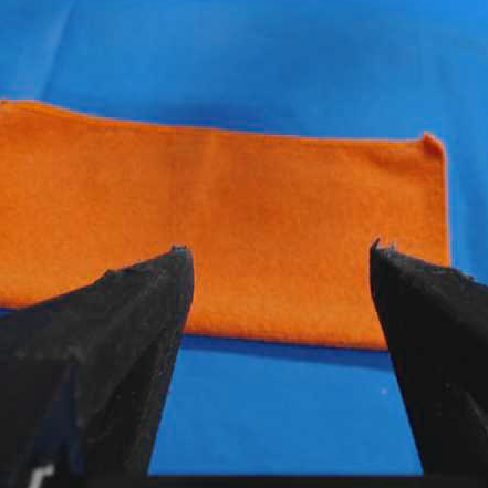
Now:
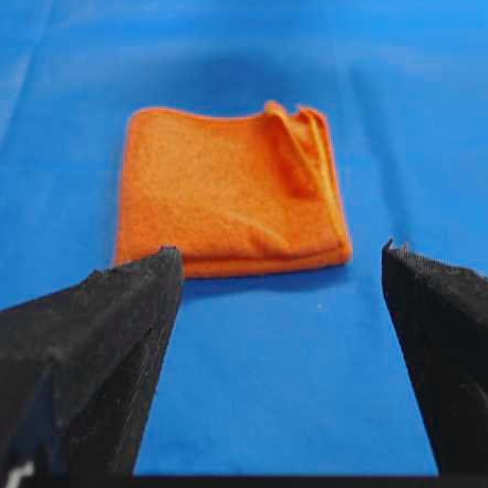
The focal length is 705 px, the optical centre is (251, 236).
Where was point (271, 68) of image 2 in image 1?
[341, 56]
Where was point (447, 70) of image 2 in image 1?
out of view
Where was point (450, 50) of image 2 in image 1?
out of view
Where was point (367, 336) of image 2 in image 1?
hidden
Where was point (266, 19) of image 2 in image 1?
out of view
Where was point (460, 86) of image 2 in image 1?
out of view
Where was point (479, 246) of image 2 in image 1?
out of view
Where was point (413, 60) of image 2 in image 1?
out of view
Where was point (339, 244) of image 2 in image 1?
hidden
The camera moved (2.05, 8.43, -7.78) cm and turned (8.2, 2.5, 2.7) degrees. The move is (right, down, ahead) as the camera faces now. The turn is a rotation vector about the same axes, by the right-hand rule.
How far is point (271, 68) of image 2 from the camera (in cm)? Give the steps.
Match in image 1: (341, 56)
Lens distortion: small
Without the rotation = (341, 56) rotated by (-8.2, -2.5, -2.7) degrees = (302, 158)
Shift in y = 158 - 68 = 90 px
Pixels from centre = 158 - 236 = -78 px
Depth = (focal length * move down - pixels from centre * move ahead) / shift = (705 * 8.43 - (-78) * (-7.78)) / 90 = (5943.15 - 606.84) / 90 = 5336.31 / 90 = 59.3 cm
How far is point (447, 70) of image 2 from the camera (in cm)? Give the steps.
Match in image 1: out of view, so can't triangulate
Depth by eye: about 58.8 cm
